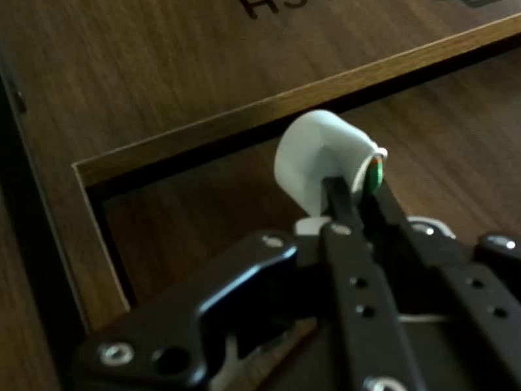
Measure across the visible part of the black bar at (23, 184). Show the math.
Physical span ≈ 1.0 cm
Endpoints: (1, 191), (37, 180)
Span in pixels = √((37 - 1)² + (191 - 180)²) = 38 px
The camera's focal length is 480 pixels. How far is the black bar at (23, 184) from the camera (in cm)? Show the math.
Depth = focal length × physical span / span in pixels = 480 × 1.0 / 38 = 12.6 cm
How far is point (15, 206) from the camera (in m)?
0.131
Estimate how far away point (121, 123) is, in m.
0.181
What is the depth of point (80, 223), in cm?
16.2
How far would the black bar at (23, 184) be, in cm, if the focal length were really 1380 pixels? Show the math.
Depth = focal length × physical span / span in pixels = 1380 × 1.0 / 38 = 36.3 cm
